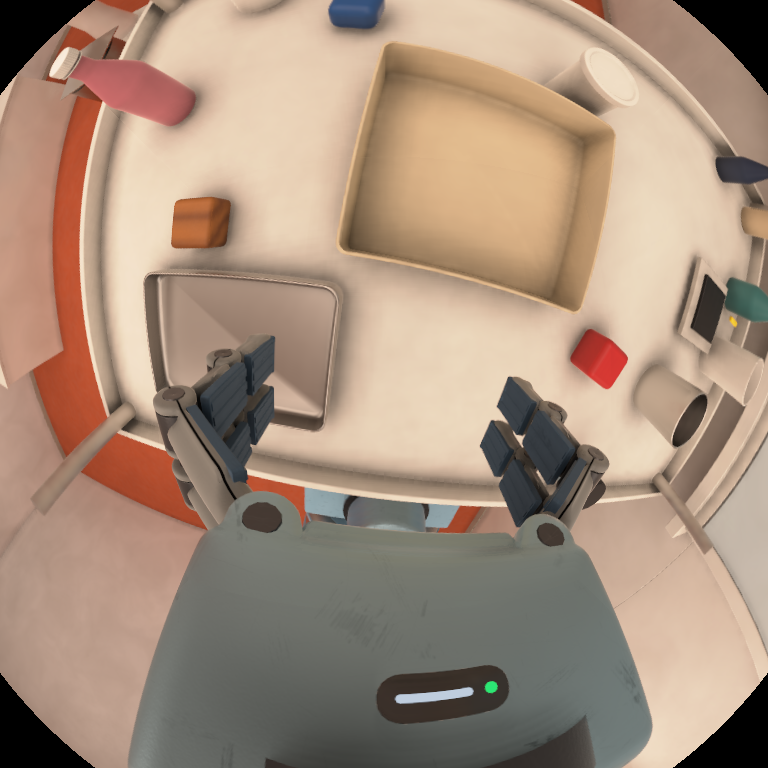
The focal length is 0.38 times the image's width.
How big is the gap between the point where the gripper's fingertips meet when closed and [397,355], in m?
0.157

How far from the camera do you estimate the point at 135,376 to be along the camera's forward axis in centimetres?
31.1

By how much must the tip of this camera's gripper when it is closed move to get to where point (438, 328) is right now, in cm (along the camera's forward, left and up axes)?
(13.9, -5.3, 6.3)

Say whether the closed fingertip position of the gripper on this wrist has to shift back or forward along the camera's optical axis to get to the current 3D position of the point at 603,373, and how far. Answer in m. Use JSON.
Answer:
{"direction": "forward", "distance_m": 0.106}

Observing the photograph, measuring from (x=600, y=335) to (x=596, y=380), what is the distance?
5.0cm

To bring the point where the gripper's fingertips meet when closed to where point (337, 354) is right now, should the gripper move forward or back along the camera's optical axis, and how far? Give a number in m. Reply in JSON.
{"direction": "forward", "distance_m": 0.152}

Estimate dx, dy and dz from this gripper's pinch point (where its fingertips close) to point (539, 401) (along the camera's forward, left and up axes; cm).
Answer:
(-2.8, -7.0, -0.1)

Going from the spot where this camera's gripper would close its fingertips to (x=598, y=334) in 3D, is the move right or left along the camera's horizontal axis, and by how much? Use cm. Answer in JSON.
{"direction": "right", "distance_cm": 23.8}

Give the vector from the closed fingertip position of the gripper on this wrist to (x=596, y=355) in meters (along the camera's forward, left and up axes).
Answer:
(0.104, -0.227, 0.037)

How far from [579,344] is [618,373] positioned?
0.059m

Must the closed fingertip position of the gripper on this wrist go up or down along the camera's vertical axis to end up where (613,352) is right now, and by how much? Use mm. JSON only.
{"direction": "up", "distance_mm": 41}

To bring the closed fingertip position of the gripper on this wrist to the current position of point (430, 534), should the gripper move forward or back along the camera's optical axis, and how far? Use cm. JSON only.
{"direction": "back", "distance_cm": 9.4}

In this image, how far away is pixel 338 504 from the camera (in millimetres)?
679

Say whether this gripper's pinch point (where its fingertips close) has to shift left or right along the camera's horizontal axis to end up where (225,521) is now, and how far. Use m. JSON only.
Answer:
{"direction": "left", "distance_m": 0.031}

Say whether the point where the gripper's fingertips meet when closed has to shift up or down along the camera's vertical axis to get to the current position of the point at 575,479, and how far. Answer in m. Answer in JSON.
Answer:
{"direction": "down", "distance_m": 0.023}

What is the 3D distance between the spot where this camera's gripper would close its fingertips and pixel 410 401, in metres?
0.181

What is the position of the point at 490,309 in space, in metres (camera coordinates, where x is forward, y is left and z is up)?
(0.277, -0.109, 0.076)

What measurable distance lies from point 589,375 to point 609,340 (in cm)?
4.5

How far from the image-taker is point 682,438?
0.255m

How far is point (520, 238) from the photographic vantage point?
238 millimetres
